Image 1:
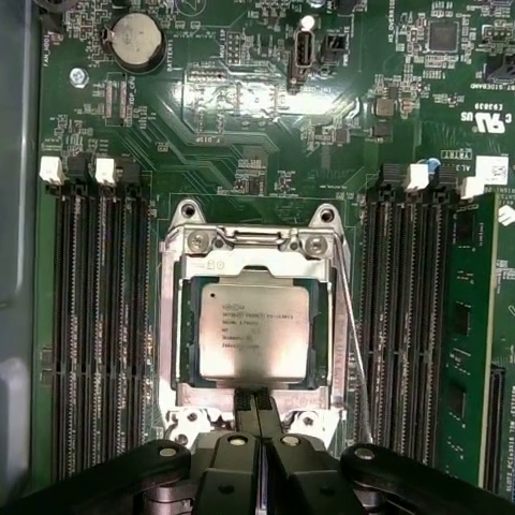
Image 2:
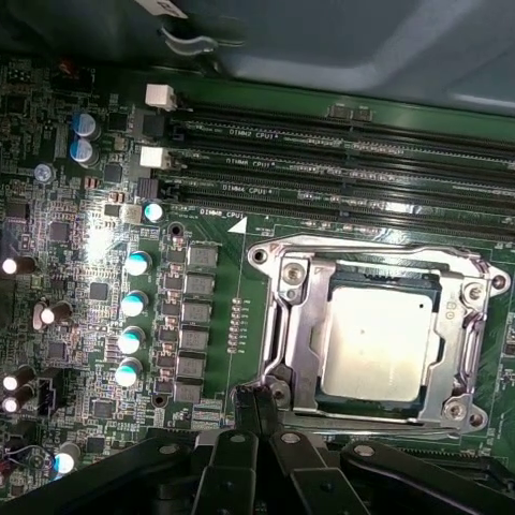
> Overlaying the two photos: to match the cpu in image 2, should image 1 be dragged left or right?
Right
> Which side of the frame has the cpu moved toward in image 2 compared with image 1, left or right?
Right
